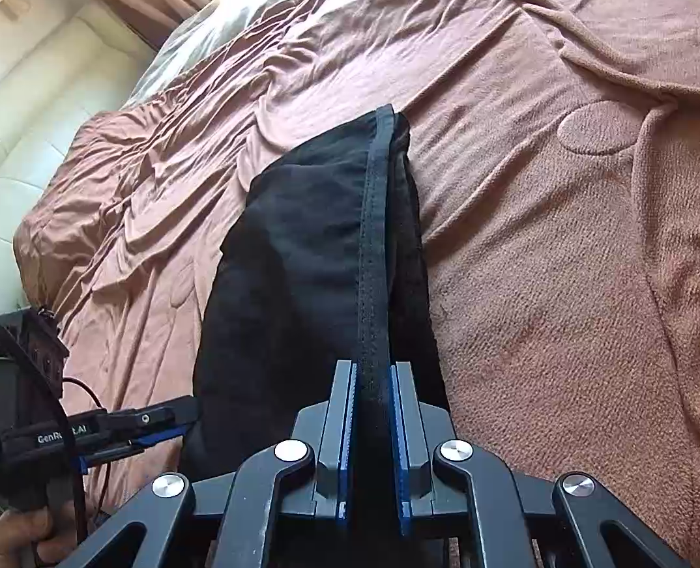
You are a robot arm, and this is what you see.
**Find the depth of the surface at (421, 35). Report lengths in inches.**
16.5 inches

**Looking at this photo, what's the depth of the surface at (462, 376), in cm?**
19.1 centimetres

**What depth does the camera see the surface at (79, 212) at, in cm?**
80.5 centimetres

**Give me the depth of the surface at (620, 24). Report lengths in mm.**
240 millimetres

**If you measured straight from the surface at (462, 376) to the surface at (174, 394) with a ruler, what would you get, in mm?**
256 millimetres

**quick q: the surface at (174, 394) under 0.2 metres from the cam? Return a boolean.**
false

